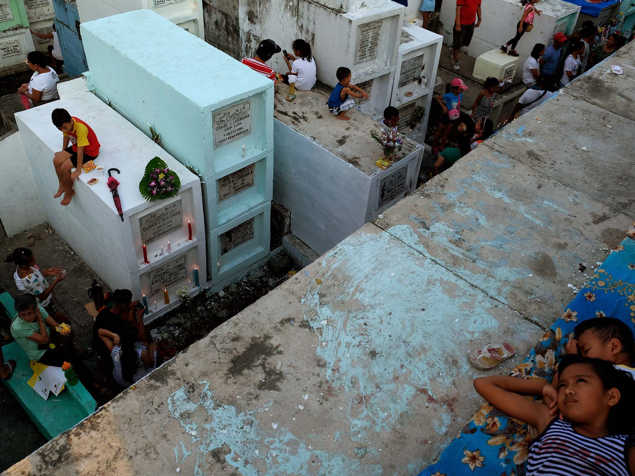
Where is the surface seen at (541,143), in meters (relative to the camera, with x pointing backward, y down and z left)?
(-5.33, -0.95, -2.25)

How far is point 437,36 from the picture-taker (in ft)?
28.0

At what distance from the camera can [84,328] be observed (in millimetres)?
6397

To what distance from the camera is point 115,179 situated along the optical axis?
18.4 feet

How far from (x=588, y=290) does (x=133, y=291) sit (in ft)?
15.4

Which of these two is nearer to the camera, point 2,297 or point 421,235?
point 421,235

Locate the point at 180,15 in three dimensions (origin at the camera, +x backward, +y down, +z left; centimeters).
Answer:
(-841, -349, 215)

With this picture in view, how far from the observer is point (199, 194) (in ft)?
19.6

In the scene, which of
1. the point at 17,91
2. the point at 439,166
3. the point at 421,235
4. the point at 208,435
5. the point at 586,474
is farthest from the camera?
the point at 17,91

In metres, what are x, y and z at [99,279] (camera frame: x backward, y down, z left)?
(-6.83, 0.53, 2.77)

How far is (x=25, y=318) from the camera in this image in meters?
4.95

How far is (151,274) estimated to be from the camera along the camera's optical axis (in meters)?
6.32

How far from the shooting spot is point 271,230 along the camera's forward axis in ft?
26.6

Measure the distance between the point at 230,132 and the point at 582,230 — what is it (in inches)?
149

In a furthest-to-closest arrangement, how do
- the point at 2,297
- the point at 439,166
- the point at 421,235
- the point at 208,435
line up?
the point at 439,166, the point at 2,297, the point at 421,235, the point at 208,435

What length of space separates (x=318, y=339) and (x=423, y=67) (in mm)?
6597

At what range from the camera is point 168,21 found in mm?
6711

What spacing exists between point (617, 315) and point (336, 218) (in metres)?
4.00

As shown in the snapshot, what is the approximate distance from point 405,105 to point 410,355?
639cm

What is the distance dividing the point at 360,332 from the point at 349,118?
4.36m

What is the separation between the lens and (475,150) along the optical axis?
5.21 metres

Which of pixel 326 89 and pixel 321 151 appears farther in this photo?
pixel 326 89

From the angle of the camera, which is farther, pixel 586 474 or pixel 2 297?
pixel 2 297
